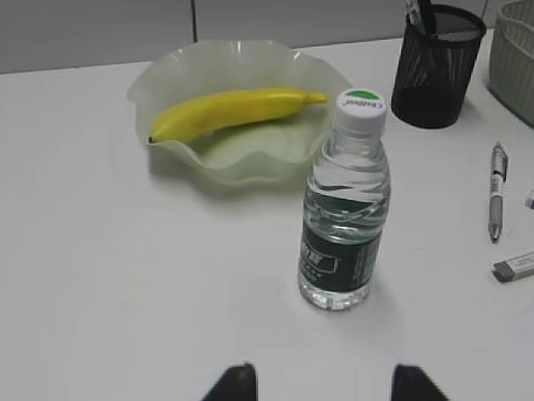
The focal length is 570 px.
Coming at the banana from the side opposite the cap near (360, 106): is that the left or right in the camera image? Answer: Left.
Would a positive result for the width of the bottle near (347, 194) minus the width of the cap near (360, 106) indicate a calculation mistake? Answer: No.
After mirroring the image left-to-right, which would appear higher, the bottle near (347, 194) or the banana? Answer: The banana.
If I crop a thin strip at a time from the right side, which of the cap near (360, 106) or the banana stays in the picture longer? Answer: The banana.
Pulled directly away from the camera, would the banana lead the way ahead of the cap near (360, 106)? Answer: Yes.
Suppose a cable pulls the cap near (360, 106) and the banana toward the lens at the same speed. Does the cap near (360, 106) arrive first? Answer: Yes.
